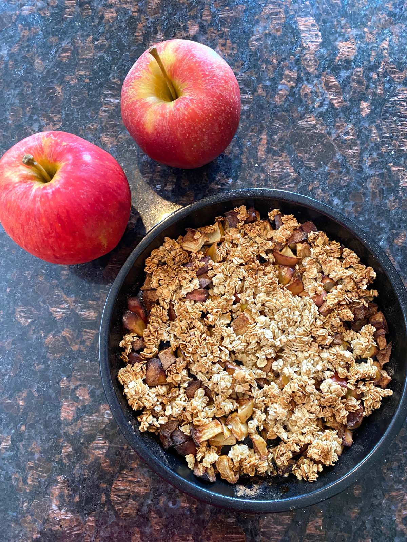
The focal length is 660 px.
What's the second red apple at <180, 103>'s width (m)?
0.074 m

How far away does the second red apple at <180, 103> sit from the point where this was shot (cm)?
36.6 cm

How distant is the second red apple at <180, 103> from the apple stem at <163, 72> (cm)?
2.1 cm

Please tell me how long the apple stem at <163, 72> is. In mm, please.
32 mm

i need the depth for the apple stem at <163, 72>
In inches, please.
14.5 in

